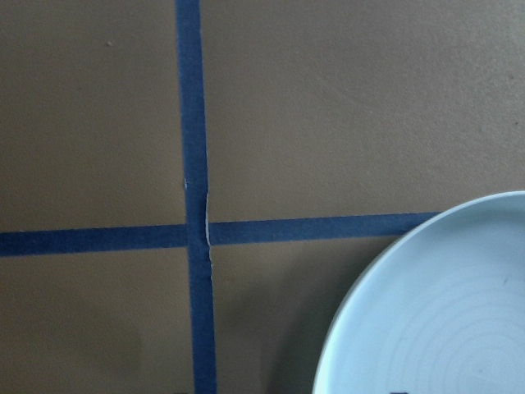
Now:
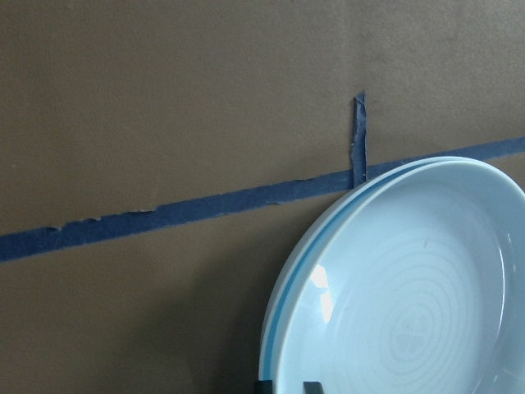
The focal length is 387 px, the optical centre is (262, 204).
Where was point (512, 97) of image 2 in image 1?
out of view
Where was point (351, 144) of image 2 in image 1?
out of view
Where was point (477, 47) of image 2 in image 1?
out of view
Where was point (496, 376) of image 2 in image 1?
out of view
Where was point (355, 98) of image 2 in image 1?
out of view
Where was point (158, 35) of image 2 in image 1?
out of view
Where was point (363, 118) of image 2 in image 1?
out of view
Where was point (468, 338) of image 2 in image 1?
out of view
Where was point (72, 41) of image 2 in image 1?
out of view
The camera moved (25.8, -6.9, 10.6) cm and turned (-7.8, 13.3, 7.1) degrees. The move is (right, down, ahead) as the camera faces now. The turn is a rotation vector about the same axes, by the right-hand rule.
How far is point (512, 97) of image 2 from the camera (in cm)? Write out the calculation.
Same point in image 1: out of view, so can't triangulate
Depth ≈ 22.7 cm
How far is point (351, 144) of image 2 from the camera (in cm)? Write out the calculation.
Same point in image 1: out of view, so can't triangulate
Depth ≈ 19.2 cm
